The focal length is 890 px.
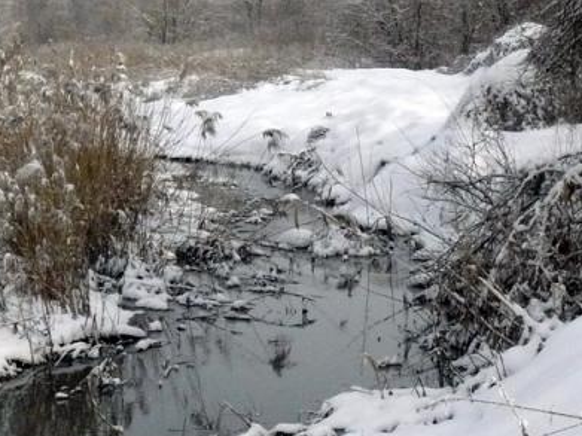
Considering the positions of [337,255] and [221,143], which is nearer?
[337,255]

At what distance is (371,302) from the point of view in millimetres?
8554

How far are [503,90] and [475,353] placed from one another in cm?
611

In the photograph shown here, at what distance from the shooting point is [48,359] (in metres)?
7.17

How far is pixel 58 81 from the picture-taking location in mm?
8669

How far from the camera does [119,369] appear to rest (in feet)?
23.2

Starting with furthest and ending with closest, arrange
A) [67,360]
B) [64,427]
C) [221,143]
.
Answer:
[221,143], [67,360], [64,427]

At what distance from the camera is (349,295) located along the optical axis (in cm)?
882

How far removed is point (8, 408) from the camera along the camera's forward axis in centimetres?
639

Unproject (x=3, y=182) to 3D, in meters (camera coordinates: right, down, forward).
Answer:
(-2.50, -0.30, 7.60)

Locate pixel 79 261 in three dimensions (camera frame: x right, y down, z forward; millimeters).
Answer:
(-1892, 389, 7929)

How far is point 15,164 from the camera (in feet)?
26.6

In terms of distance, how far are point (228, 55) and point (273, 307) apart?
22549 millimetres

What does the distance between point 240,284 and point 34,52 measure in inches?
190

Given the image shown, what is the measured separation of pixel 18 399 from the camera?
6530 mm

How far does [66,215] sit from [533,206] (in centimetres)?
383

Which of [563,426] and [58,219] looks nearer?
[563,426]

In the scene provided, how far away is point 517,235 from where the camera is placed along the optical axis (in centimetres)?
633

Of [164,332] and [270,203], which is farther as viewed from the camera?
[270,203]

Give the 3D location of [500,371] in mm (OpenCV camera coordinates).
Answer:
(1195, 871, 5386)

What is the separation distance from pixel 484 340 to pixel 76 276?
11.6ft

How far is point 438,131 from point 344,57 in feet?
57.7

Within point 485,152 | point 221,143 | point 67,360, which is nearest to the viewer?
point 67,360
